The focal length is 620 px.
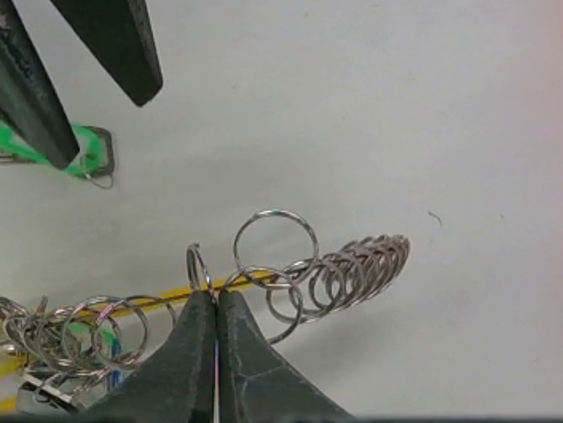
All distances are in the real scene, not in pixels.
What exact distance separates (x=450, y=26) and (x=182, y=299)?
223 mm

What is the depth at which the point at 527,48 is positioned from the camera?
0.380 metres

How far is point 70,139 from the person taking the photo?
14.9 cm

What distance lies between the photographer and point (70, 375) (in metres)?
0.156

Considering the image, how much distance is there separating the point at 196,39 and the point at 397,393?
190mm

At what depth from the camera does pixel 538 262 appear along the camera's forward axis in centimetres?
33.5

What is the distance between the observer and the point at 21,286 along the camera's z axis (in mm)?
237

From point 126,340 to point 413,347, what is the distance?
132mm

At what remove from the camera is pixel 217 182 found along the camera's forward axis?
282mm

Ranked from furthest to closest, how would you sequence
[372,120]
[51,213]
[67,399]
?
1. [372,120]
2. [51,213]
3. [67,399]

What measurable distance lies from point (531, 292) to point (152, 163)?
20.2 centimetres

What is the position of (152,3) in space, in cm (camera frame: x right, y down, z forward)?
(-6.2, -10.0, 29.8)

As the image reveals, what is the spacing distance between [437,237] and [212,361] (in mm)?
234

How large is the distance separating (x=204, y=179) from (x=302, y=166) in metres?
0.049

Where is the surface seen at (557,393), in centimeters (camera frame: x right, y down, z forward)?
(13.5, 9.0, 31.4)

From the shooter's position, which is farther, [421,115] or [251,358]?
[421,115]

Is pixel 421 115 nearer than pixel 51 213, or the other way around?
pixel 51 213

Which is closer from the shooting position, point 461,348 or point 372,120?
point 461,348

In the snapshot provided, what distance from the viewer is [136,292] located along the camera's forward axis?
0.253 meters

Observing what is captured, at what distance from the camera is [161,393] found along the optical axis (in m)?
0.083

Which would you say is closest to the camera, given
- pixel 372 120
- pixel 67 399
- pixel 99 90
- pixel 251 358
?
pixel 251 358

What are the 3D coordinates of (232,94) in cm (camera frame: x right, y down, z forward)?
(-2.4, -5.5, 29.9)

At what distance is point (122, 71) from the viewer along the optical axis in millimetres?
168
